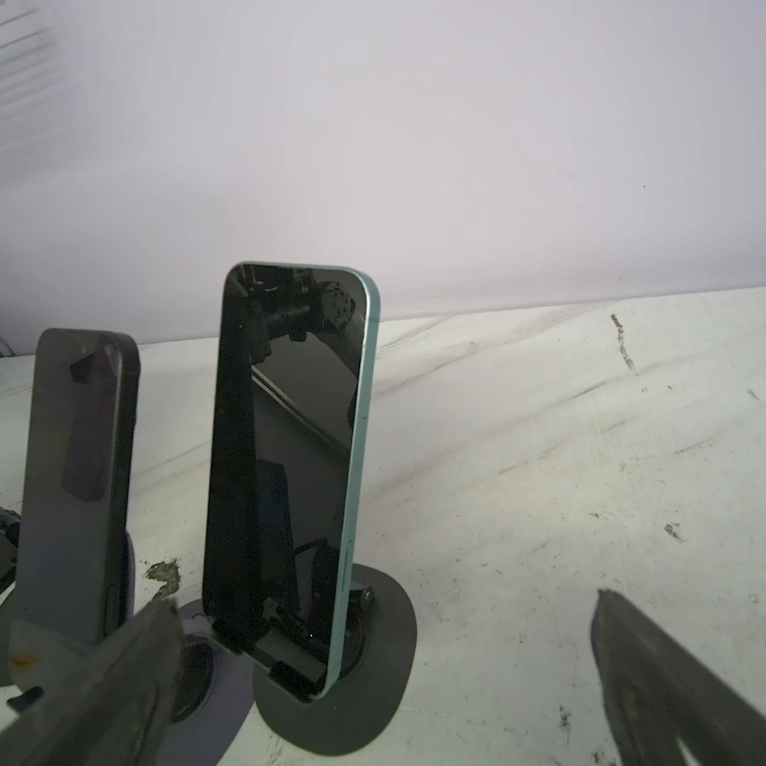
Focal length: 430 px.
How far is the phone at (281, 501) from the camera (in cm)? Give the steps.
Real size ≈ 14.4 cm
Edges: (265, 668), (304, 266)
Apparent size = √((304 − 265)² + (668 − 266)²) = 404 px
Depth = focal length × real size / apparent size = 430 × 14.4 / 404 = 15.3 cm
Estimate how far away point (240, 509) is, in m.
0.173
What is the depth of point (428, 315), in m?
0.473
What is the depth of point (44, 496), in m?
0.182
